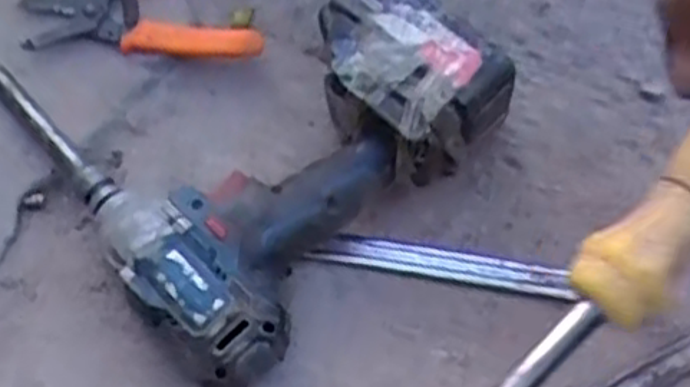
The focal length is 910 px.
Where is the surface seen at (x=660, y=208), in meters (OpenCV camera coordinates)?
(0.056, 0.003, 0.165)

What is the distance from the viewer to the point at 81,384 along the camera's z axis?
51.1 centimetres

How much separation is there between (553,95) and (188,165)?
0.769 feet

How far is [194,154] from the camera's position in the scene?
58.0 cm

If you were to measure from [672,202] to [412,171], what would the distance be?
35.1cm

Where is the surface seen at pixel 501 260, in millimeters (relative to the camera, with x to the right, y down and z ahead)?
(91, 39, 543)

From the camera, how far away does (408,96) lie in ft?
1.639

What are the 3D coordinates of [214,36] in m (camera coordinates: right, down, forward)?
(-0.084, -0.101, 0.587)

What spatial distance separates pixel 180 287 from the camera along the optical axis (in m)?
0.477

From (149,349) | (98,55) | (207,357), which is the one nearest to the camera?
(207,357)

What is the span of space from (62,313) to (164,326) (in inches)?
3.43

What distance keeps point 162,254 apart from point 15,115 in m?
0.152

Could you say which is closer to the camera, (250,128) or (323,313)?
(323,313)

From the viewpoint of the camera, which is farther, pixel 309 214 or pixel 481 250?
pixel 481 250

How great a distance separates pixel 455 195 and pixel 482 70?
0.281ft

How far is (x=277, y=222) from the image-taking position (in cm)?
49.8

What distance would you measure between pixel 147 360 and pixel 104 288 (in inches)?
2.05

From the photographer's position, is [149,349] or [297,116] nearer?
[149,349]

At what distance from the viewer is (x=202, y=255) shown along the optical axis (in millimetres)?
487

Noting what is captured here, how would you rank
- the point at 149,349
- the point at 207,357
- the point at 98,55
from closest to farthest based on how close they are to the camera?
the point at 207,357
the point at 149,349
the point at 98,55

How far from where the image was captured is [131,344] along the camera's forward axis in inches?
20.67

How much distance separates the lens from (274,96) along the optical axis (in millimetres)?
598

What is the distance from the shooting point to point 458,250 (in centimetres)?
54.4
